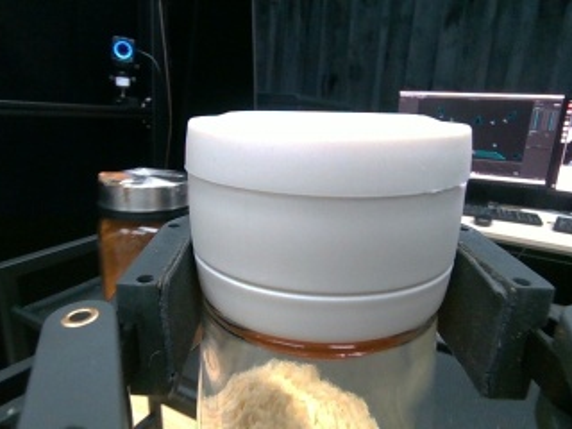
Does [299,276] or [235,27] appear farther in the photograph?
[235,27]

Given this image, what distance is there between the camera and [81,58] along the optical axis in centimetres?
115.0

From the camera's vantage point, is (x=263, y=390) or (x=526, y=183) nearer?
(x=263, y=390)

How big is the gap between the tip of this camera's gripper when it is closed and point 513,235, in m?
1.334

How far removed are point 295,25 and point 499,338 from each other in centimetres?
244.7

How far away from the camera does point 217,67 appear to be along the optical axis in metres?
1.313

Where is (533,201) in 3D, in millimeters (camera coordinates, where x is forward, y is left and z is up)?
(1619, -1027, 56)

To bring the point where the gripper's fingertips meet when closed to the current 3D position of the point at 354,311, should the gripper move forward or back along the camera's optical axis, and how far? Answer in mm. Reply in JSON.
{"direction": "back", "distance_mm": 39}

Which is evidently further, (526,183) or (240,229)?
(526,183)

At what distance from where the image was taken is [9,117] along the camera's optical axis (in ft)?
3.257

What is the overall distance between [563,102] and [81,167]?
1731 millimetres

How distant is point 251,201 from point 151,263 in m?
0.027

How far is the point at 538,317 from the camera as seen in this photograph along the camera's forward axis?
0.075m

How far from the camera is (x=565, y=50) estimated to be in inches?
74.37

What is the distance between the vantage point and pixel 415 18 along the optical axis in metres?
2.104

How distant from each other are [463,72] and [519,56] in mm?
259

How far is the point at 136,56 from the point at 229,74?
31.0cm

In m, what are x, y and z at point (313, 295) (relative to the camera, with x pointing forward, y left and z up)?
(0.073, -0.005, -0.015)

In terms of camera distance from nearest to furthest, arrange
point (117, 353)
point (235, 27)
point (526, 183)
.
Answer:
point (117, 353) → point (235, 27) → point (526, 183)

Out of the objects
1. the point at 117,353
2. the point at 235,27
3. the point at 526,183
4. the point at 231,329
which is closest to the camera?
the point at 117,353

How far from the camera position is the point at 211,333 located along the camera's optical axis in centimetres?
8.7

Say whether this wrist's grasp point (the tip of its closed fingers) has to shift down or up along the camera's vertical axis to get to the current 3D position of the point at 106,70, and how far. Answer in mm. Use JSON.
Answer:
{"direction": "up", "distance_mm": 467}

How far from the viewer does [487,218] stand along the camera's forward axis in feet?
4.577

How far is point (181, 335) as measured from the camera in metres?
0.081

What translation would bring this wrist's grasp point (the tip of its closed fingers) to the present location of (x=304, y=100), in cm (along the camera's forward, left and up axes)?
(142.2, -6.6, 45.4)

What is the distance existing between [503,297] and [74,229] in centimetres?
136.2

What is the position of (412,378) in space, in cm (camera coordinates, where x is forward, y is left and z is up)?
(8.4, -2.7, -3.5)
